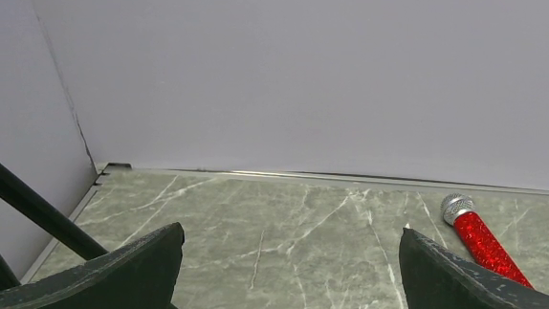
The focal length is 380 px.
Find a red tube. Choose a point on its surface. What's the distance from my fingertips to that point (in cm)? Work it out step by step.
Where the fingertips would meet: pixel (289, 235), depth: about 14.9 cm
Red tube: pixel (483, 244), depth: about 51.6 cm
Forward = object depth - fingertip depth = 51.6 - 14.9 = 36.7 cm
Right of the fingertips: about 25.4 cm
Down from the fingertips: about 5.7 cm
Distance = sqrt(forward^2 + right^2 + down^2) = sqrt(36.7^2 + 25.4^2 + 5.7^2) = 45.0 cm
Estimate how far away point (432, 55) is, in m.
0.548
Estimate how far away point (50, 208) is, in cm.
21.7
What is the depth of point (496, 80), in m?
0.565
